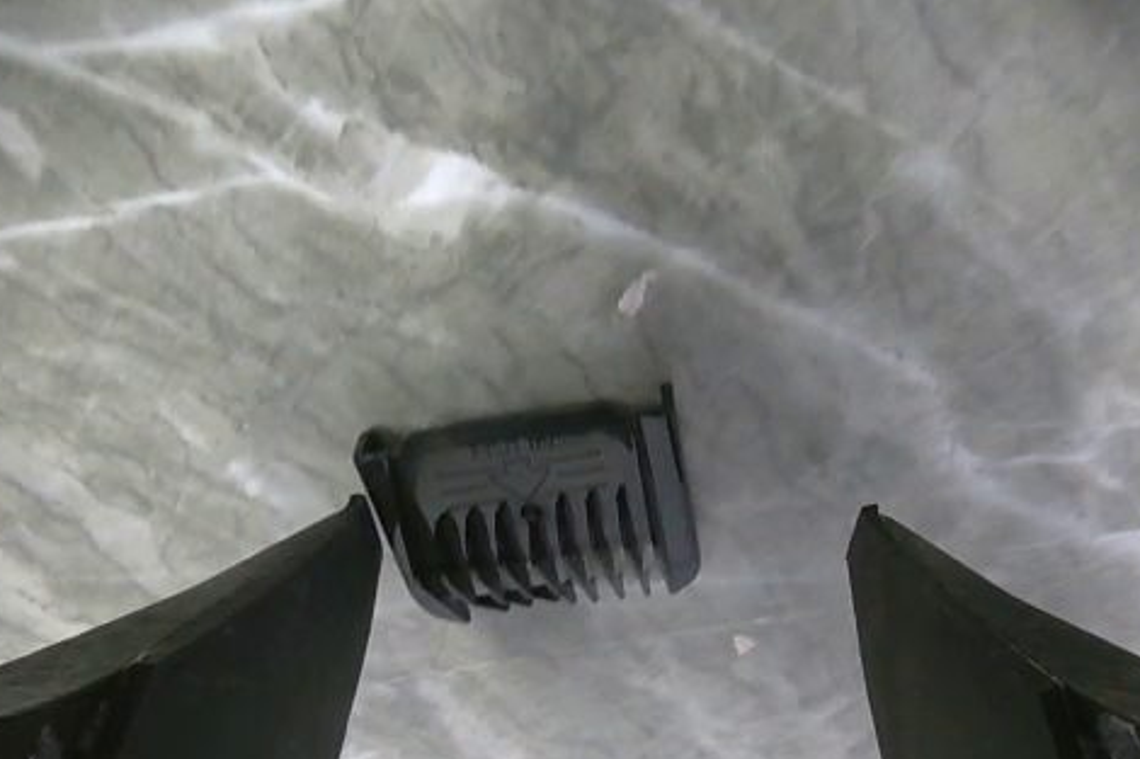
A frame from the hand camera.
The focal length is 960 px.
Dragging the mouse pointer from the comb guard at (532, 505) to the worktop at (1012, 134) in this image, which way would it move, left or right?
right
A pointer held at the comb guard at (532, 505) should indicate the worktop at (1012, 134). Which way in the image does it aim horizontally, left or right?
right
